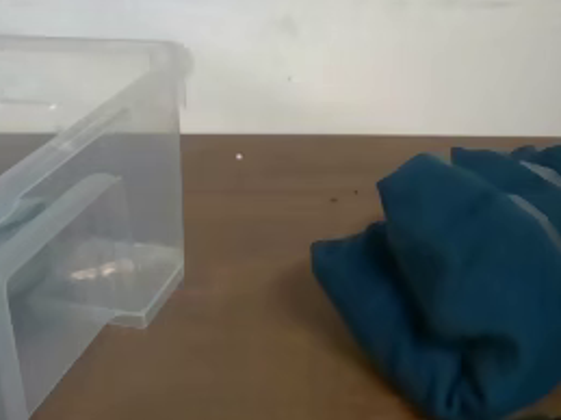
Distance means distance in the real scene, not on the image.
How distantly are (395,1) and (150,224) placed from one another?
0.947 feet

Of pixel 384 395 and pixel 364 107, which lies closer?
pixel 384 395

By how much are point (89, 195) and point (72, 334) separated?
0.083m

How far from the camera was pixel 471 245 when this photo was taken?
29.0 cm

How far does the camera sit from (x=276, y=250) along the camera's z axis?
1.505ft

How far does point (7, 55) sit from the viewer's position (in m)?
0.413

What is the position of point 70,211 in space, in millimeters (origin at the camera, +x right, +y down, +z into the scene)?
(-89, 1, 304)

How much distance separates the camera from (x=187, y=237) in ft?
1.573

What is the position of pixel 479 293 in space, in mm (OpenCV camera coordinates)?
(82, 34, 286)

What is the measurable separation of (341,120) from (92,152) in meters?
0.336

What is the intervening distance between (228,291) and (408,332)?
0.452 ft

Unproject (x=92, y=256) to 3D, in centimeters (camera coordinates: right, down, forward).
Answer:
(-9.2, 2.3, 35.2)

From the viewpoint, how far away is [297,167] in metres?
0.567

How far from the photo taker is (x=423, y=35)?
0.571 meters

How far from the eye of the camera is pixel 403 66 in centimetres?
58.7

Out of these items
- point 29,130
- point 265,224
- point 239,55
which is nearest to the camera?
point 29,130

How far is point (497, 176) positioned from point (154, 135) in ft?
0.601

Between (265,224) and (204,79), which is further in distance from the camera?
(204,79)

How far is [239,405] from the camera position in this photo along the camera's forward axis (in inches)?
13.26

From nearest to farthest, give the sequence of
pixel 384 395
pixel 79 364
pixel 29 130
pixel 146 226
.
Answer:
pixel 384 395 < pixel 79 364 < pixel 146 226 < pixel 29 130

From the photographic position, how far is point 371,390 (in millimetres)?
340

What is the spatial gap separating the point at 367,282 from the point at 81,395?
15.2cm
